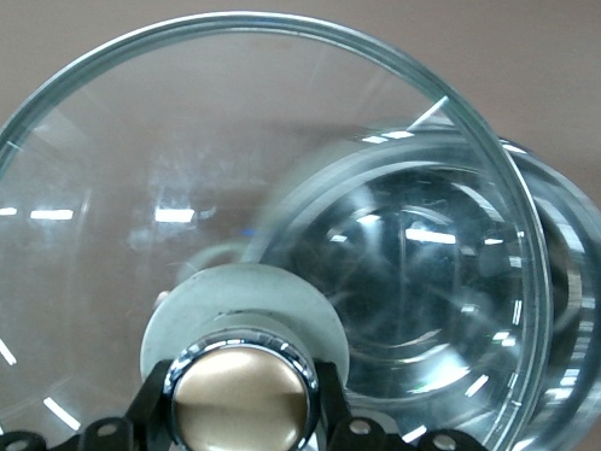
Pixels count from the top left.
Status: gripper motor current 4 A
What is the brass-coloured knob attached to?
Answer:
The clear glass lid
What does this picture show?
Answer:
A clear round glass lid with a brass-topped knob is in front of another shiny, round, see-through object, against a plain brownish background.
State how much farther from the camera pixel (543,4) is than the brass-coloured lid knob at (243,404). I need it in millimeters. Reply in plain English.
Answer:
Just about 254 mm.
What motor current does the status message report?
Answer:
The reported motor current is 4 A.
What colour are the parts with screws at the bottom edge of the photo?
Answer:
Black
